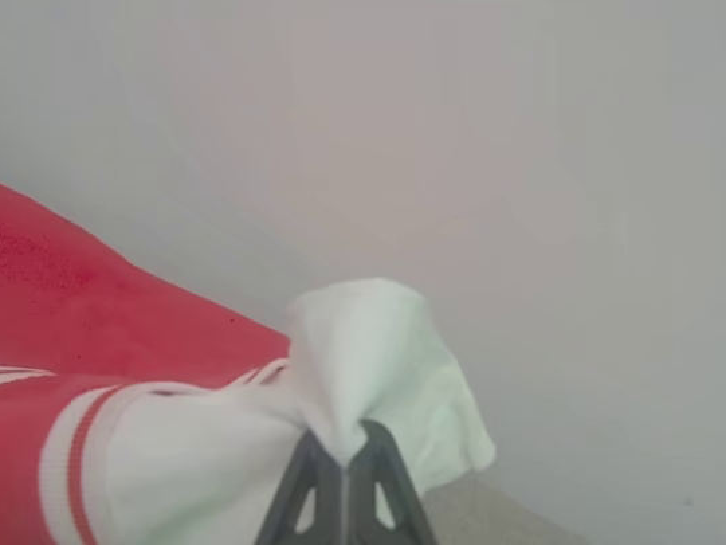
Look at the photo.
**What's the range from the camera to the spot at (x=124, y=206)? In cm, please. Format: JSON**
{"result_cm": 54.2}

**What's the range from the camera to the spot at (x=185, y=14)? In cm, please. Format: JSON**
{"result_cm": 44.7}

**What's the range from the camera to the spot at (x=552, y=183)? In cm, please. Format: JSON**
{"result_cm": 42.3}

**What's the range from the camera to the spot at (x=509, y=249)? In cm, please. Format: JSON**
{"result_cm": 45.2}

